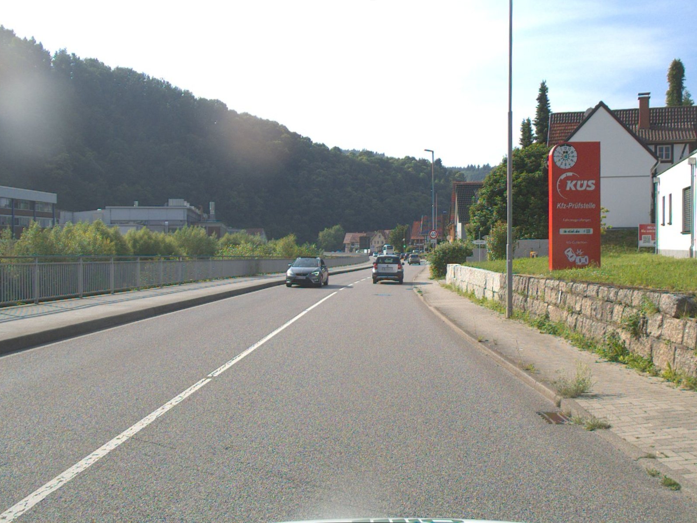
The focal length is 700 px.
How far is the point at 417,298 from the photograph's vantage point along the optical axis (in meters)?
26.7

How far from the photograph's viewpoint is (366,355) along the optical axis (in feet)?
36.5

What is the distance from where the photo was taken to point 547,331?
13250 millimetres

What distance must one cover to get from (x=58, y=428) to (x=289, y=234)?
5393cm

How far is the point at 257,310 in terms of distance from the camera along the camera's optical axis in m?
19.9

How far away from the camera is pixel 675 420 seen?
639cm

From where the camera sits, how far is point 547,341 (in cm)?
1207

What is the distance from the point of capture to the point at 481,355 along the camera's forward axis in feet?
37.2

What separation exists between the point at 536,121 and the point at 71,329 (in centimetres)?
5929

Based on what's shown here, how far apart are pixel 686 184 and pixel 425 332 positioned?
45.1 feet

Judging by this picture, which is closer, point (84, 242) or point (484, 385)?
point (484, 385)

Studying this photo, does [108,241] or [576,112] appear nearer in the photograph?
[576,112]

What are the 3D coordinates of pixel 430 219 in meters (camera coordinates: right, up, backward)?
(5.40, 2.65, -46.24)

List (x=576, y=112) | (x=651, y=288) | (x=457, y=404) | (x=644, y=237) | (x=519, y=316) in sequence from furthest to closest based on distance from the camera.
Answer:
(x=576, y=112) → (x=644, y=237) → (x=519, y=316) → (x=651, y=288) → (x=457, y=404)

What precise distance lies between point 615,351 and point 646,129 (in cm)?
4341

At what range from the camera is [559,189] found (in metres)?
17.1

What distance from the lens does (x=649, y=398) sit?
7.24 meters

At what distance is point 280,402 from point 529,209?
40.3 m

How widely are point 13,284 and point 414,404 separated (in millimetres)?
13290

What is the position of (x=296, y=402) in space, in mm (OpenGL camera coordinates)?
(-563, -1452, -7668)

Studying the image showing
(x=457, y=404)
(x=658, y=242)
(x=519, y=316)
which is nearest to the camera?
(x=457, y=404)

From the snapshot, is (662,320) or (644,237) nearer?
(662,320)

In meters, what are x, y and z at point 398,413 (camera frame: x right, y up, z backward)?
(0.50, -1.45, -7.00)
